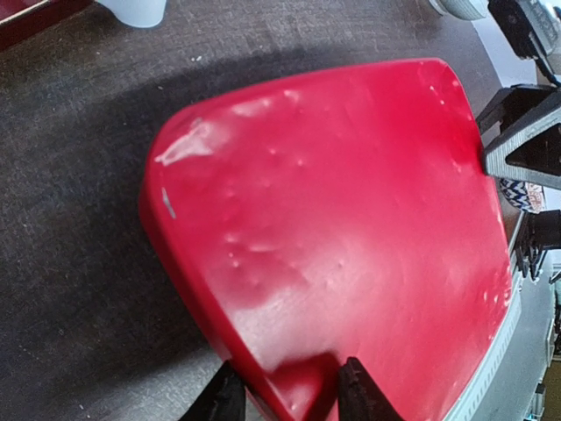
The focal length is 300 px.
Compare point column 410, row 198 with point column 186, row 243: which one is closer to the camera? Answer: Should be point column 186, row 243.
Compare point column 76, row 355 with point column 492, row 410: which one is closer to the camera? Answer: Should be point column 76, row 355.
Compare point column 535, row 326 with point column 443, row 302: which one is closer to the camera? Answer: Should be point column 443, row 302.
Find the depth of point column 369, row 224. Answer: 4.0 in.
